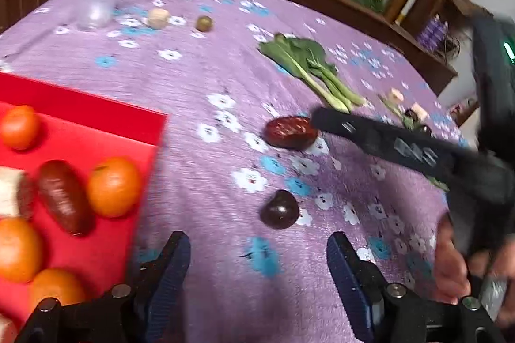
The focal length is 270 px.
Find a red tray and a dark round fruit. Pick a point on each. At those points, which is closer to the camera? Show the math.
Red tray: at (52, 97), depth ≈ 15.5 cm
Dark round fruit: at (278, 209), depth ≈ 18.4 cm
Comparison: 15.5 < 18.4
Closer to the camera: red tray
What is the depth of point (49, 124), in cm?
16.4
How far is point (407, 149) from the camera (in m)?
0.118
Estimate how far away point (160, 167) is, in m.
0.189
